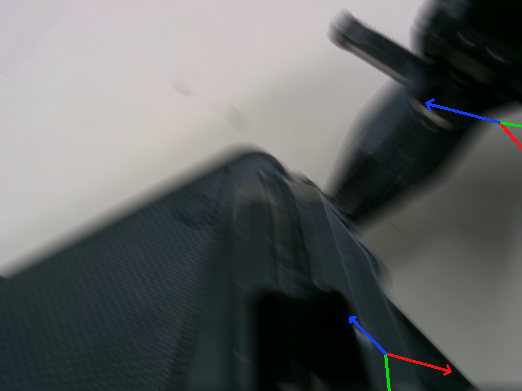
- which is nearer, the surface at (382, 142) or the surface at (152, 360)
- the surface at (152, 360)
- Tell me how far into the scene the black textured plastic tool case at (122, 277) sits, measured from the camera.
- around 89 millimetres
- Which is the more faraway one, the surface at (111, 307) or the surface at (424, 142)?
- the surface at (424, 142)
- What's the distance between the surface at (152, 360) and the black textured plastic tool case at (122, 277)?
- around 25 millimetres
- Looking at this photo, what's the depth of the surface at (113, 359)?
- around 76 millimetres
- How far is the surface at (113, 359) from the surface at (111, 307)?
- around 14 millimetres
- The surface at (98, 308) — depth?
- around 85 millimetres
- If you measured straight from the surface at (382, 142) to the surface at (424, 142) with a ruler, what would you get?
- around 16 millimetres
